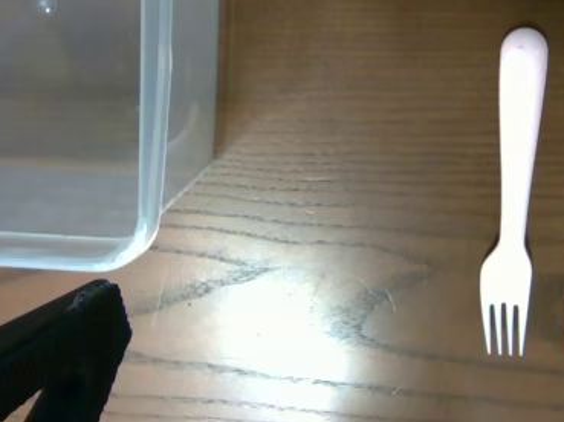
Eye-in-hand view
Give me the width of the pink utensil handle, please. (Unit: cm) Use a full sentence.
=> The physical width of the pink utensil handle comes out to 1.8 cm.
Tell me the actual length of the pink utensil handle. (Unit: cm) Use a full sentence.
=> Taking its longest dimension, the pink utensil handle measures about 10.4 cm.
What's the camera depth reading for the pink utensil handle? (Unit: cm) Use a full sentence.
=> The photo places the pink utensil handle at a depth of 23.1 cm.
